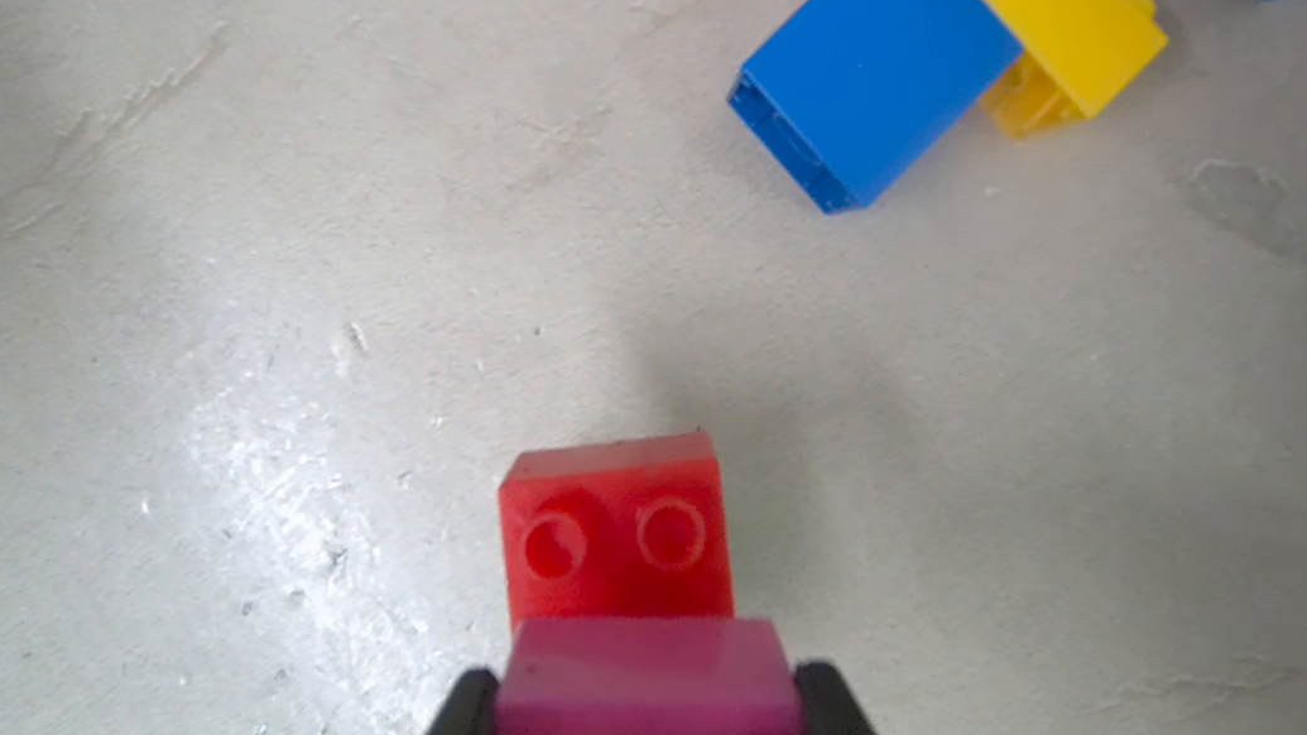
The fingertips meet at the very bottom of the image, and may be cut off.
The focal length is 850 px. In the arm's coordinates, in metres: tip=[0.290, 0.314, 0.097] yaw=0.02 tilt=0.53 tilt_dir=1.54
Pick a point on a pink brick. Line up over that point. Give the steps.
Pink brick: pixel (644, 710)
Where the gripper would land: (656, 729)
Error right in the image ≈ -0.002 m
Error up in the image ≈ 0.009 m
Image right, in the arm's axes = (cos(yaw), sin(yaw)) = (cos(0.02), sin(0.02)) = (1.000, 0.020)
Image up, in the arm's axes = (-sin(yaw), cos(yaw)) = (-0.020, 1.000)
Move = error right × image right + error up × image up = -0.002 × (1.000, 0.020) + 0.009 × (-0.020, 1.000) = (-0.002, 0.009) m
Target = tip + move = (0.290, 0.314) + (-0.002, 0.009) = (0.288, 0.323) m
Length of the move = √((-0.002)² + 0.009²) = 0.009 m
Already lined up (within 0.02 m)? 0.009 < 0.02, so yes
